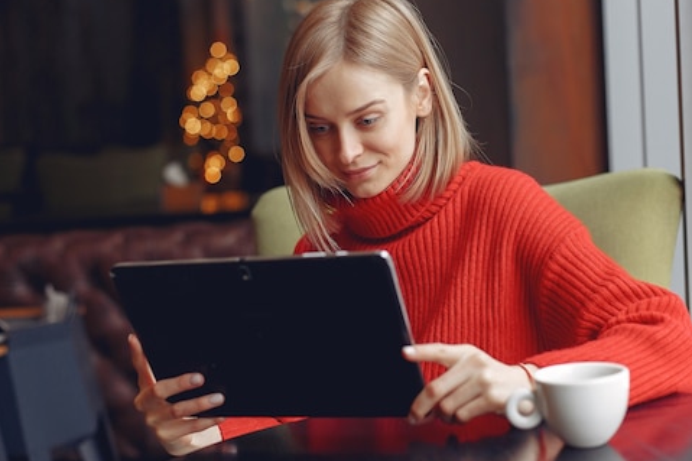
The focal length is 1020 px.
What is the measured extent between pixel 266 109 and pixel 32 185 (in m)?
1.76

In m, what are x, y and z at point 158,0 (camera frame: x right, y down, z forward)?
(-1.49, -1.82, 8.18)

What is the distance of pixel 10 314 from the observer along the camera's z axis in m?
2.93

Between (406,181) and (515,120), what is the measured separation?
98cm

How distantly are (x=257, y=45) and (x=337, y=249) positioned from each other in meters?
6.32

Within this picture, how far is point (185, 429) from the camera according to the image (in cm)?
116

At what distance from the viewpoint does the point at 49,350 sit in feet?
7.96

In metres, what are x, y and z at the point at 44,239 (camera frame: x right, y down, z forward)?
(-1.03, 0.03, 3.49)

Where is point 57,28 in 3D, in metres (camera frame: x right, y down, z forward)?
(-2.26, -1.58, 8.05)

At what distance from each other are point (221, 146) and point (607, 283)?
6772 mm

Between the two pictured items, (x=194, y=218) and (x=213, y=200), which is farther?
(x=213, y=200)

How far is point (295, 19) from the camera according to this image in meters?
6.94

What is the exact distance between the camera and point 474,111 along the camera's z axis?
98.0 inches

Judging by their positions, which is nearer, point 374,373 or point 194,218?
point 374,373

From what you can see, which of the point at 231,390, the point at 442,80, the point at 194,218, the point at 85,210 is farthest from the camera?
the point at 85,210

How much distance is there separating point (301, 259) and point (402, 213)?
496mm

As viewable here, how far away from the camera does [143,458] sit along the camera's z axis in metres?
3.40

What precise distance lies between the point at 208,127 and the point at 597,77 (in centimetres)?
593

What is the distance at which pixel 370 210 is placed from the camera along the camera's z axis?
55.6 inches

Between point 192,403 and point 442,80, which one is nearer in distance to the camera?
point 192,403

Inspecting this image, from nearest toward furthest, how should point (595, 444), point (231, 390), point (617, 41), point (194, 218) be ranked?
point (595, 444)
point (231, 390)
point (617, 41)
point (194, 218)

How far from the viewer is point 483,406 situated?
99 cm

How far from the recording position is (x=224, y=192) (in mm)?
7486
